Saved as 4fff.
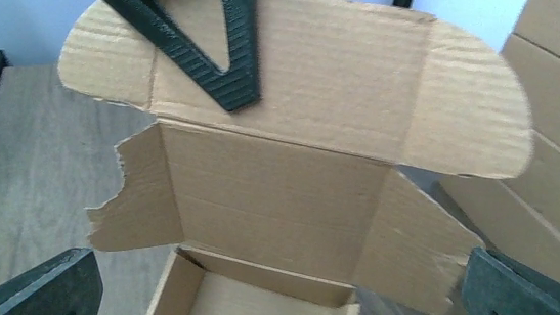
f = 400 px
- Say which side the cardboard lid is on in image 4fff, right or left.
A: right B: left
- A: right
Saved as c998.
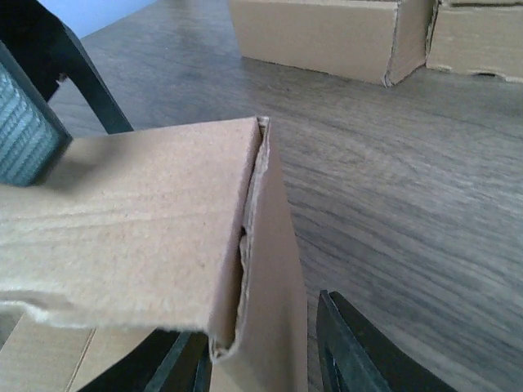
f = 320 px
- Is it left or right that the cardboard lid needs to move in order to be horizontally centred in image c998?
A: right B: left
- A: right
